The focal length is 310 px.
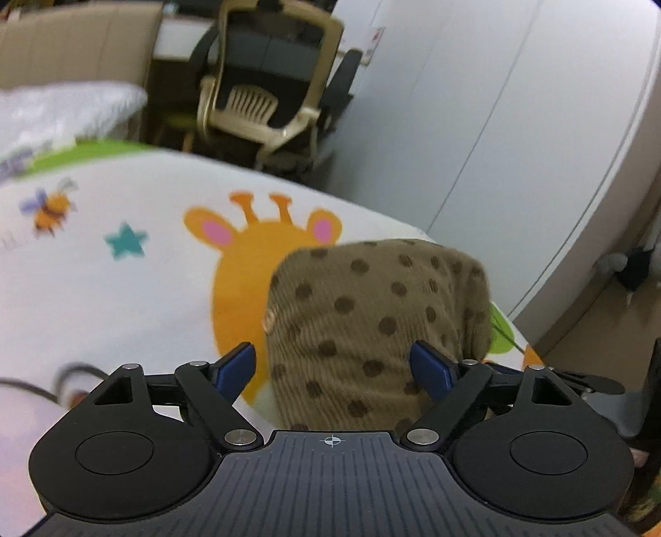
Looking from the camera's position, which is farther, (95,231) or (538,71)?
(538,71)

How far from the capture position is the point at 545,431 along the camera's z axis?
5.2 cm

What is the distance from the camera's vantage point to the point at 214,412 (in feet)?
0.23

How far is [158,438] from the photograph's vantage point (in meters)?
0.05

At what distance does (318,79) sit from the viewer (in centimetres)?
85.0

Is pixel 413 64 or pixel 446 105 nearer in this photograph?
pixel 446 105

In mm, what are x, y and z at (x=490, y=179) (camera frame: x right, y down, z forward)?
(419, -250, 732)

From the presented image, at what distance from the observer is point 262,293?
0.26 meters

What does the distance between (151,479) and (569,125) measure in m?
0.83

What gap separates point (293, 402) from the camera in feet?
0.47

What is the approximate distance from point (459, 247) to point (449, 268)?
0.69 m

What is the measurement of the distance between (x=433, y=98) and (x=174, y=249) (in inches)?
38.18

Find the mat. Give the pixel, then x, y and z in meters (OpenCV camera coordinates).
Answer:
[124, 298], at (-0.158, 0.019, 0.198)

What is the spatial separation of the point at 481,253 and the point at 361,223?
0.52 m

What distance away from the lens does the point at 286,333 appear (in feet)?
0.54

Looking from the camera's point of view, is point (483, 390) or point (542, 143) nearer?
point (483, 390)

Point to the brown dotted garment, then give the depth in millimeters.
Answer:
[372,326], 156 millimeters

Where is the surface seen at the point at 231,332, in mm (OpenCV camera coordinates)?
(-75, 44, 219)

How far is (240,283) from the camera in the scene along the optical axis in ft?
0.84
